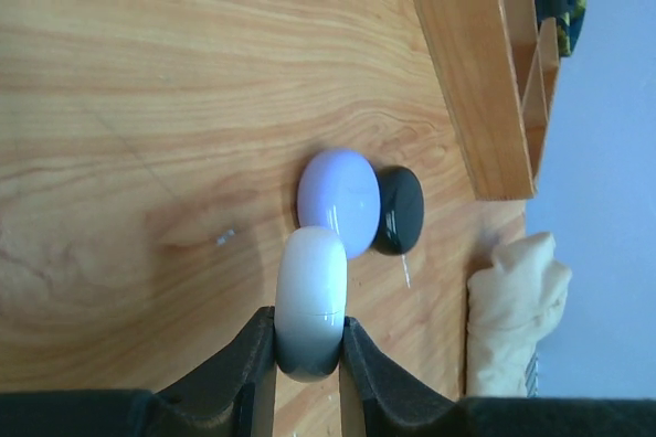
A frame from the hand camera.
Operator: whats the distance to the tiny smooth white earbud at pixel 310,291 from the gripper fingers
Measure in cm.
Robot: 4cm
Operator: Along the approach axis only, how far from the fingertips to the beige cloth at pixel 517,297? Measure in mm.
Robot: 138mm
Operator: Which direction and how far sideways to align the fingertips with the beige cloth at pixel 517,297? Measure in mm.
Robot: right by 174mm
